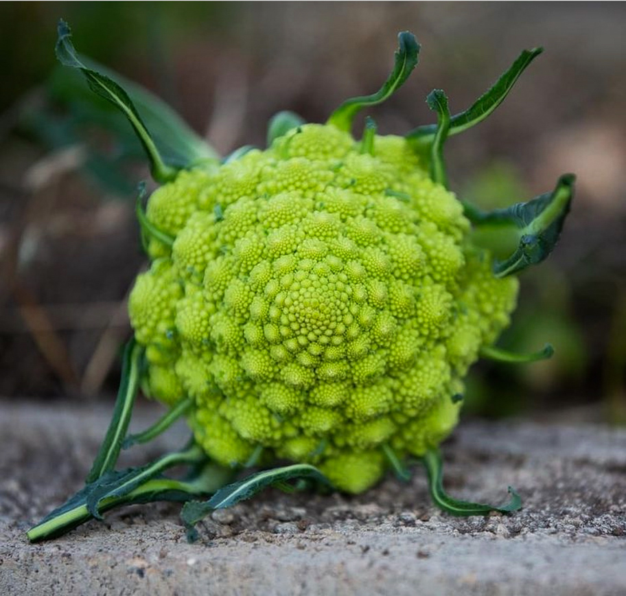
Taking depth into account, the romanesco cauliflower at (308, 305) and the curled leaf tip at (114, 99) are 10.2 centimeters apart.
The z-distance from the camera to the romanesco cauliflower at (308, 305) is 36.3 centimeters.
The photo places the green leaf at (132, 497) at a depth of 37.2 centimeters.
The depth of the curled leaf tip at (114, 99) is 38.9 centimeters.
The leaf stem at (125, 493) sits 36.8 centimeters from the camera.
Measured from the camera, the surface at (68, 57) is 38.1 centimeters away.
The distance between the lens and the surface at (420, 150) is 41.1 centimeters.
